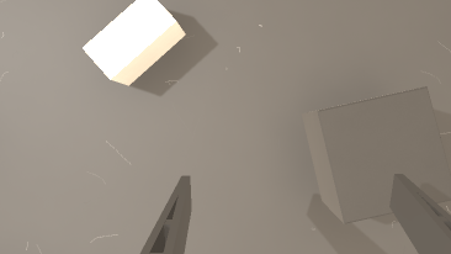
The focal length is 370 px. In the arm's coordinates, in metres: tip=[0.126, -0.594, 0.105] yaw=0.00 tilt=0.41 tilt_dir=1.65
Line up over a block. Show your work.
Block: at (134, 40)
Spot straight below the gripper: (275, 165)
Gap right in the image ≈ -0.085 m
Gap up in the image ≈ 0.079 m
Image right, in the arm's axes = (cos(yaw), sin(yaw)) = (cos(0.00), sin(0.00)) = (1.000, 0.000)
Image up, in the arm's axes = (-sin(yaw), cos(yaw)) = (0.000, 1.000)
Move = gap right × image right + gap up × image up = -0.085 × (1.000, 0.000) + 0.079 × (0.000, 1.000) = (-0.085, 0.079) m
New position = tip + move = (0.126, -0.594) + (-0.085, 0.079) = (0.041, -0.515) m
Length of the move = √((-0.085)² + 0.079²) = 0.116 m
Already lined up (within 0.02 m)? 0.116 ≥ 0.02, so no
